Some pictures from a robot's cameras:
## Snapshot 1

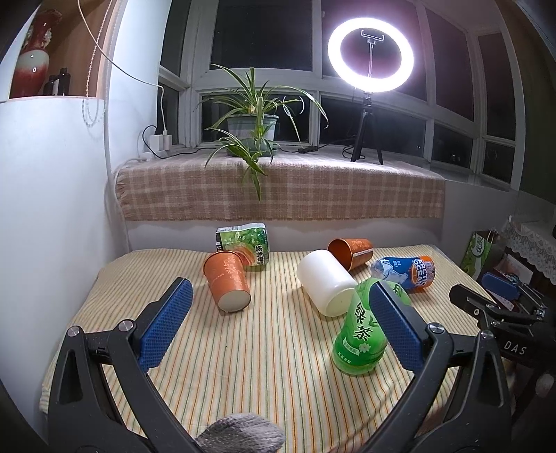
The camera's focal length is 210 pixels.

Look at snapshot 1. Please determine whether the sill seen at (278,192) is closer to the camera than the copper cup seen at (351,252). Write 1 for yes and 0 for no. 0
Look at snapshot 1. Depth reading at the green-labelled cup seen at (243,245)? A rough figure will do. About 0.39 m
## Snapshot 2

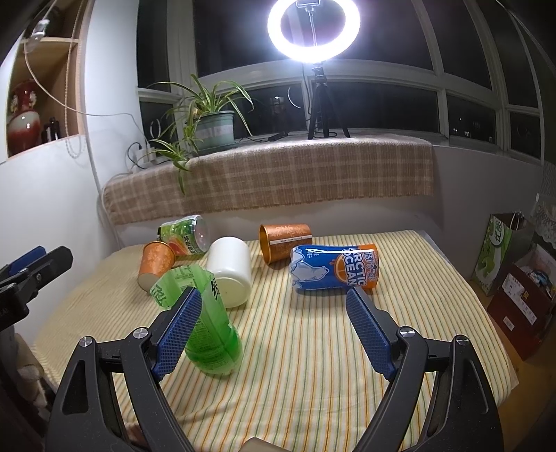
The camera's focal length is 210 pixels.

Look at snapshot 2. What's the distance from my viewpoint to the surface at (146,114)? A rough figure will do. About 0.73 m
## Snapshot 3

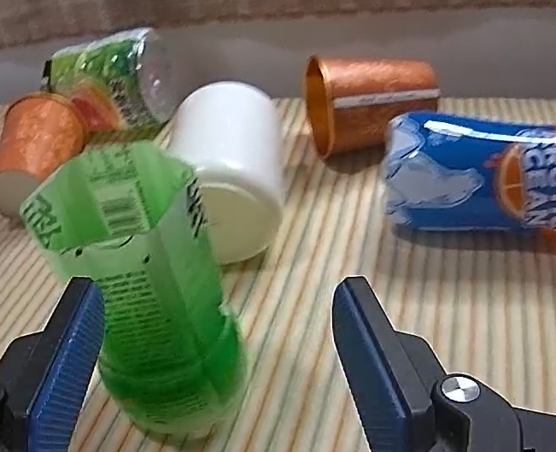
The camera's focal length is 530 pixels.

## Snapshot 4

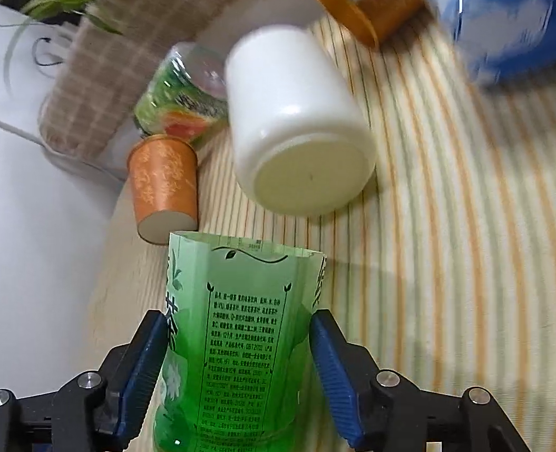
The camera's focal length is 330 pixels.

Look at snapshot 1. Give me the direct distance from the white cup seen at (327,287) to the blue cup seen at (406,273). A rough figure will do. About 0.16 m
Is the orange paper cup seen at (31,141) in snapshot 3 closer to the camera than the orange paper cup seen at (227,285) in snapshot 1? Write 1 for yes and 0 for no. 0
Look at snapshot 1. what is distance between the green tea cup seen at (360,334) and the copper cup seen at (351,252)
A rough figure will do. About 0.21 m
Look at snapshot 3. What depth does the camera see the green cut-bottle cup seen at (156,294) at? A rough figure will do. About 0.17 m
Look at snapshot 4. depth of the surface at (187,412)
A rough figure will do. About 0.10 m
